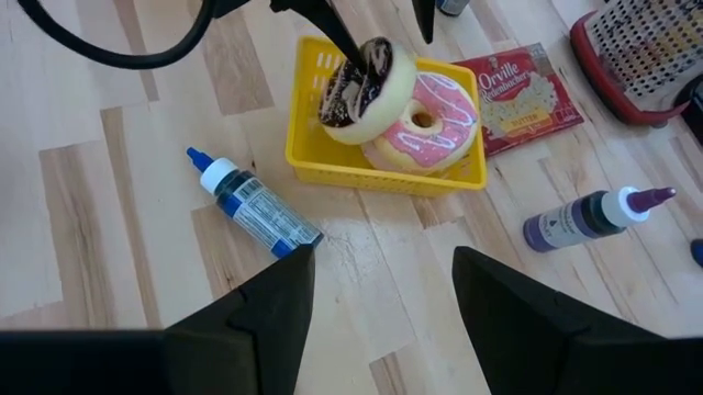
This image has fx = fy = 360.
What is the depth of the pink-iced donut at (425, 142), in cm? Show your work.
Actual span ≈ 8.0 cm
Opposite edges: (401, 170), (460, 87)
Span in pixels = √((460 − 401)² + (170 − 87)²) = 102 px
Distance = focal length × actual span / span in pixels = 360 × 8.0 / 102 = 28.2 cm
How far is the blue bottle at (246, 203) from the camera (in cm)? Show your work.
Actual span ≈ 3.2 cm
Opposite edges: (233, 219), (262, 185)
Span in pixels = √((262 − 233)² + (219 − 185)²) = 45 px
Distance = focal length × actual span / span in pixels = 360 × 3.2 / 45 = 25.6 cm
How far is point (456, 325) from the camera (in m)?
0.292
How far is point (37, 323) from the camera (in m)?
0.226
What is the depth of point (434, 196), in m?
0.319
